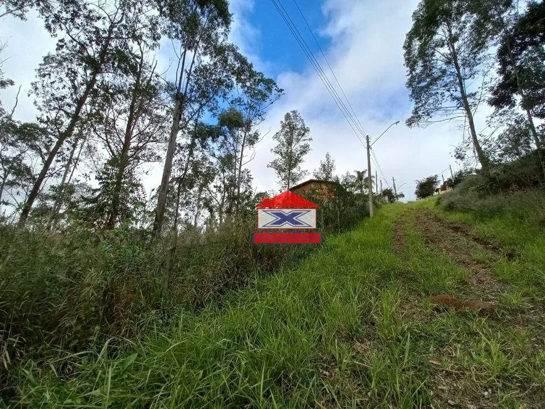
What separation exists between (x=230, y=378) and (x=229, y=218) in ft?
9.30

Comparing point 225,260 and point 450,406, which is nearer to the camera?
point 450,406

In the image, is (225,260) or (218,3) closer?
(225,260)

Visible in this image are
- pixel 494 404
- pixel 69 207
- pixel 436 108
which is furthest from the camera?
pixel 436 108

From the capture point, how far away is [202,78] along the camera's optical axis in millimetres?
9859

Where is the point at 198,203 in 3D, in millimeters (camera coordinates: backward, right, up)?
(-18031, -6692, 114)

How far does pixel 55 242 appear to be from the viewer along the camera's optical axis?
2.22 m

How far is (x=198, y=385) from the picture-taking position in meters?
1.33

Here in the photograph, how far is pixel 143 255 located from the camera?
102 inches

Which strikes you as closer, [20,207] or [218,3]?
[20,207]

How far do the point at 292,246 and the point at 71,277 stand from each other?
12.1 feet

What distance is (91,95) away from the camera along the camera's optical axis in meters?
9.77

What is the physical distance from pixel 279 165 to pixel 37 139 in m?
15.6

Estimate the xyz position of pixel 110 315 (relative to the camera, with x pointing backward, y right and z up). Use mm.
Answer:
(-1967, -1606, -1106)

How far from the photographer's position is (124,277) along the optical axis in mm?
2260

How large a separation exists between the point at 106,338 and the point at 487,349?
3369 mm

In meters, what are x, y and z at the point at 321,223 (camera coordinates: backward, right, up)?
(-6.31, 1.55, -0.60)

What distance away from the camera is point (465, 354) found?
1636 mm

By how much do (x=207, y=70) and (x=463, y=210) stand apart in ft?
44.5

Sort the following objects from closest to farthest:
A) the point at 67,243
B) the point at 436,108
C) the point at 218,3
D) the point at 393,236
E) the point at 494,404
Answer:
the point at 494,404 → the point at 67,243 → the point at 393,236 → the point at 218,3 → the point at 436,108

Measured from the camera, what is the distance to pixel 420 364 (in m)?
1.57

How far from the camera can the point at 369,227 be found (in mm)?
7152

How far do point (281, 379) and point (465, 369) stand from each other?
4.62 feet
